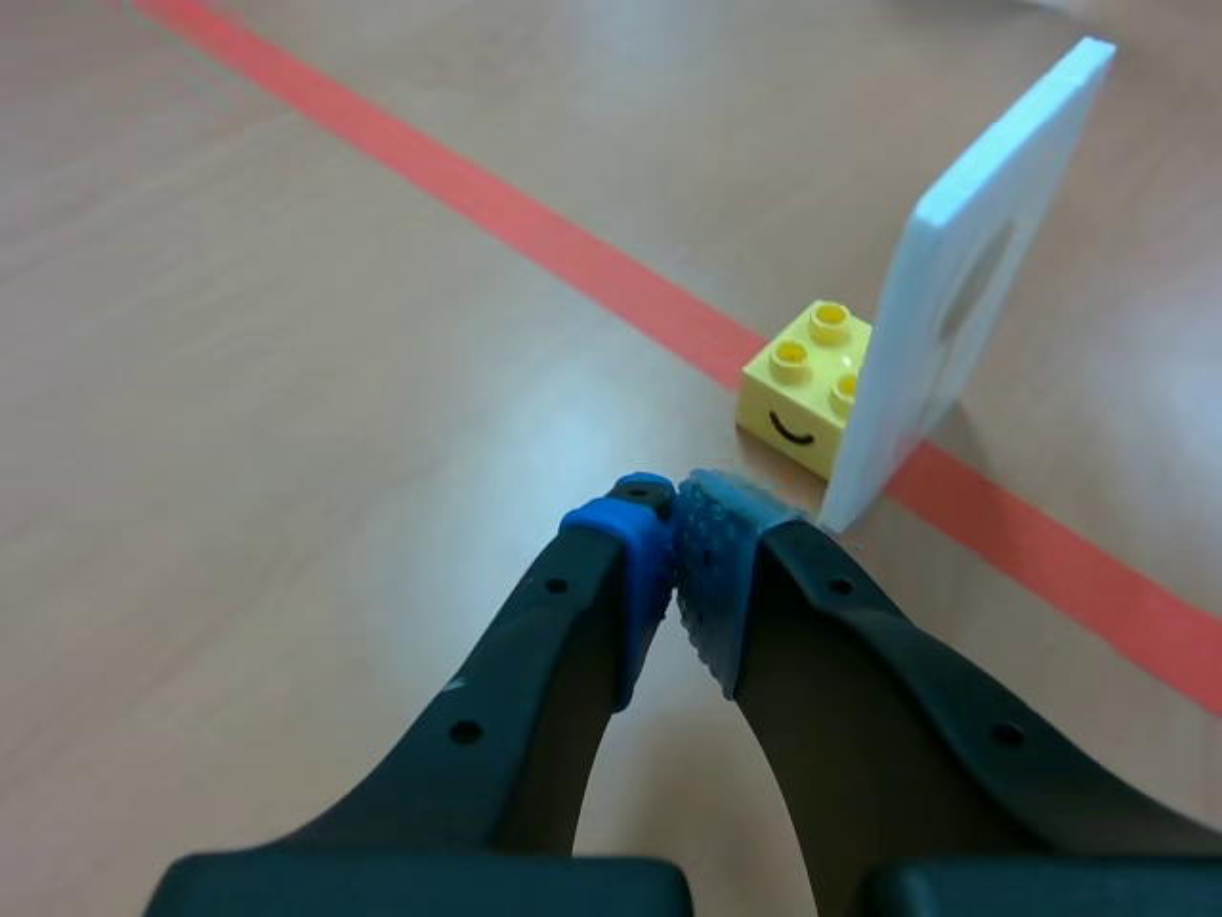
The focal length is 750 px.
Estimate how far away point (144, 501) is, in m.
0.17
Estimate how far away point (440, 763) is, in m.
0.06
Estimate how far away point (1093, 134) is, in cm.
25.0
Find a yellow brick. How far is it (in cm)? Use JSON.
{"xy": [799, 383], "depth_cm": 16.6}
